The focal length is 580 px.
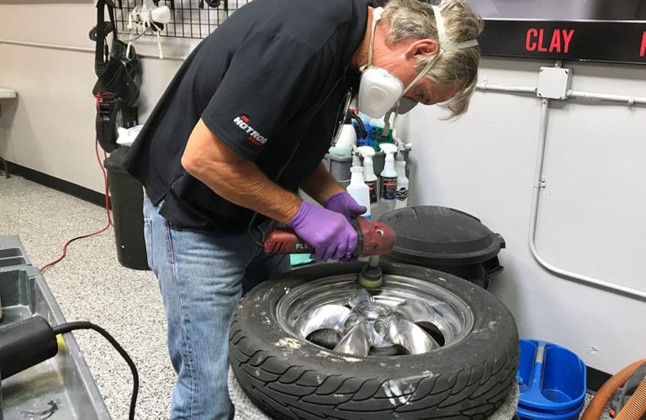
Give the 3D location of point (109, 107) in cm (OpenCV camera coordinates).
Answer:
(-116, -56, 315)

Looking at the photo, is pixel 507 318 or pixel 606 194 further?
pixel 606 194

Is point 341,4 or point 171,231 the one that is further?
point 171,231

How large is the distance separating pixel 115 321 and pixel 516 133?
1.80 metres

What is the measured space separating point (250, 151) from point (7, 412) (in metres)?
0.53

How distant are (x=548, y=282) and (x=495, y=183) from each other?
40cm

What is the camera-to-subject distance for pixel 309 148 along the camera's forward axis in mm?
1234

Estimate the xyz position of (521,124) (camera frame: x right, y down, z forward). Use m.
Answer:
(0.69, -0.30, 2.02)

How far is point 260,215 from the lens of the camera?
1253mm

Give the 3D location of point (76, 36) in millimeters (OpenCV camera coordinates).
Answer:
(-1532, -1079, 3604)

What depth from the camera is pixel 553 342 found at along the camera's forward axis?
7.03 feet

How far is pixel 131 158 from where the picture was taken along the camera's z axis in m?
1.28

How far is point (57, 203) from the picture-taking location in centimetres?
400

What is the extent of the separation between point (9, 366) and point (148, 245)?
676 mm

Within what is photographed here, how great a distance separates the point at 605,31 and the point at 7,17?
4091mm

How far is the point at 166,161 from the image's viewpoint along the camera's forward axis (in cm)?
124

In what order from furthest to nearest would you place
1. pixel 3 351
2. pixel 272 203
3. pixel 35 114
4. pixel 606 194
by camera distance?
1. pixel 35 114
2. pixel 606 194
3. pixel 272 203
4. pixel 3 351

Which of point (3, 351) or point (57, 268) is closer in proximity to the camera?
point (3, 351)

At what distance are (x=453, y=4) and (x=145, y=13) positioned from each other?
7.02 ft

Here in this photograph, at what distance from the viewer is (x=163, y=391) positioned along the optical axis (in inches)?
80.4

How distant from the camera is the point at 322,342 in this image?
124cm

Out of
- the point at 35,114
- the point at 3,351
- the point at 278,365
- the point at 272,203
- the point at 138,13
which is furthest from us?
the point at 35,114

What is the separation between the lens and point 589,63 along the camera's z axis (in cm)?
183
